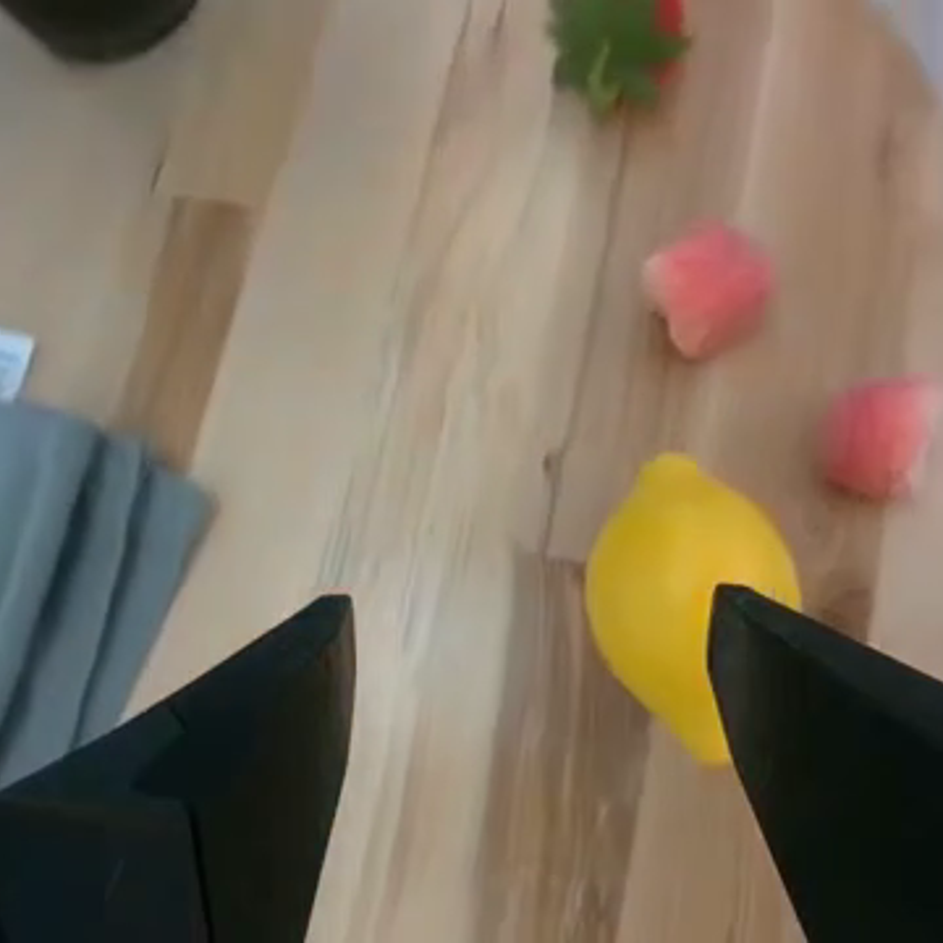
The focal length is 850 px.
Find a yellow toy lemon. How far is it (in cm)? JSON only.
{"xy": [687, 538], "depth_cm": 16.8}
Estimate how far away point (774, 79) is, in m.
0.232
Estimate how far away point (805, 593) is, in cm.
19.8
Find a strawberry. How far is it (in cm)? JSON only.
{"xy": [616, 37], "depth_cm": 21.5}
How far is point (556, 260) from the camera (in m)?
0.229
